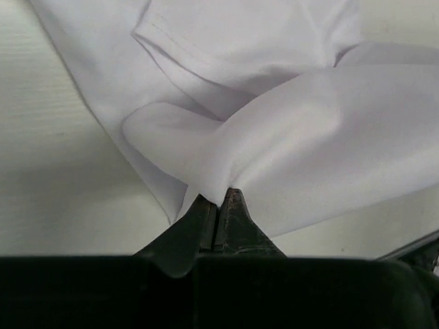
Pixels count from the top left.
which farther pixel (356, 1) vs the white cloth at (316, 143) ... pixel (356, 1)
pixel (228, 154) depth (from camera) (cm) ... 14.2
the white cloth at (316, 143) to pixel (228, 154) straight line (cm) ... 4.7
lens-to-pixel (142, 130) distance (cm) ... 20.6
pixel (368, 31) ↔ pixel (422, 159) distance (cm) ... 20.7
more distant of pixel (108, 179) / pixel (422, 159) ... pixel (108, 179)
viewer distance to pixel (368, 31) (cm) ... 32.1
